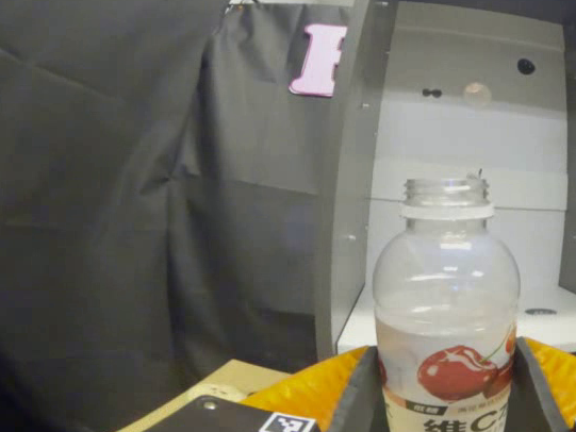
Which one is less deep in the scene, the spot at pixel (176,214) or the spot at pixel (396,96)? I'd say the spot at pixel (396,96).
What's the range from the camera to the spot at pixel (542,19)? It's about 33.4 cm away.
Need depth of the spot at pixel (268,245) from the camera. Around 95.4 cm.
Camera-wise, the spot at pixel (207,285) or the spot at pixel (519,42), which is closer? The spot at pixel (519,42) is the nearer one.
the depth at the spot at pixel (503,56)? 35.6 cm from the camera.
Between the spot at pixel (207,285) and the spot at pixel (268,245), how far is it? The distance is about 25.0 cm.
